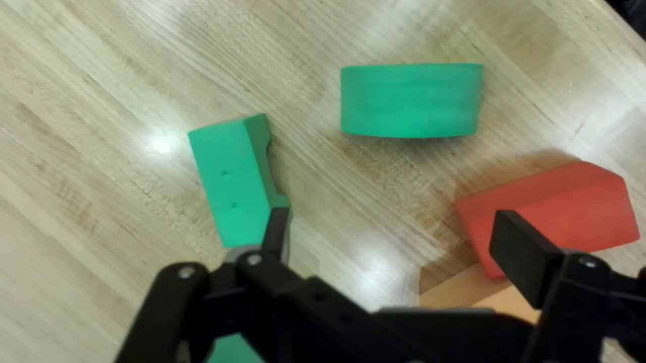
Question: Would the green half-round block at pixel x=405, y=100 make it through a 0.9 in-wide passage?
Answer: No

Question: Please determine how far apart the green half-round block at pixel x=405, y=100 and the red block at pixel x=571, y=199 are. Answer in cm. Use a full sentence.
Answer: Taking depth into account, the green half-round block at pixel x=405, y=100 and the red block at pixel x=571, y=199 are 9.9 cm apart.

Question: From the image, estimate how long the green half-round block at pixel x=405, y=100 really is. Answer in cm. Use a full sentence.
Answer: At its longest, the green half-round block at pixel x=405, y=100 measures roughly 7.5 cm.

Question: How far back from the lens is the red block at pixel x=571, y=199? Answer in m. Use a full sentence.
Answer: Measured from the camera, the red block at pixel x=571, y=199 is 0.188 m away.

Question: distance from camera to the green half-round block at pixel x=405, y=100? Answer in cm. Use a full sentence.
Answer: From where the picture was taken, the green half-round block at pixel x=405, y=100 is about 18.6 cm away.

